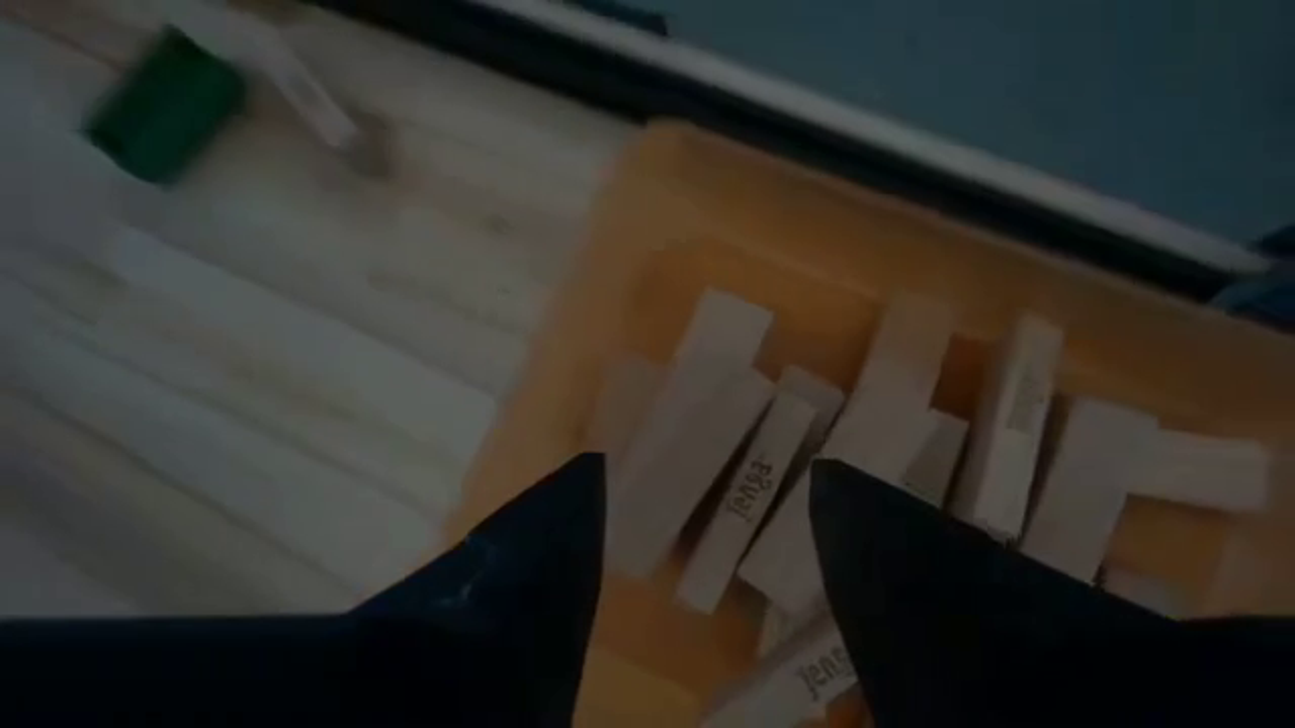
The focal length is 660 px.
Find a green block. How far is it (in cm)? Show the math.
Location: (158, 118)
Edges: (118, 165), (213, 57)
Span in the image = √((213 - 118)² + (165 - 57)²) = 144 px
Real span ≈ 6.3 cm
Distance from the camera = focal length × real span / span in the image = 660 × 6.3 / 144 = 28.9 cm
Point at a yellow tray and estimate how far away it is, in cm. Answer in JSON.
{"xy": [721, 219], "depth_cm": 25.2}
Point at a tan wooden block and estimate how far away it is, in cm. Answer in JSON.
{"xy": [1107, 431], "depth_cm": 21.2}
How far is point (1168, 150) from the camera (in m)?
0.262
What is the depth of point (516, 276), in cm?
27.7
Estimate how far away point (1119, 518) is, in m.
0.234
